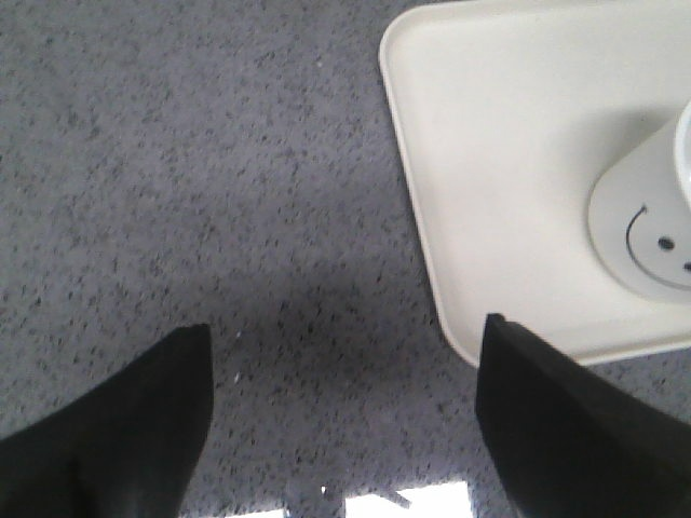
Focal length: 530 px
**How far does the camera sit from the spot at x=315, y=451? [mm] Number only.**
253

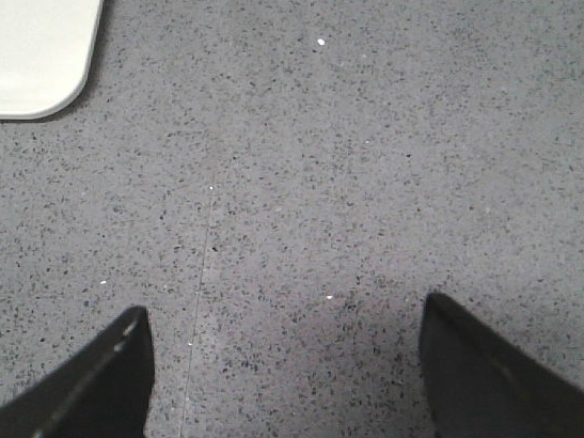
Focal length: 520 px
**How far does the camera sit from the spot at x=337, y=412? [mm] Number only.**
263

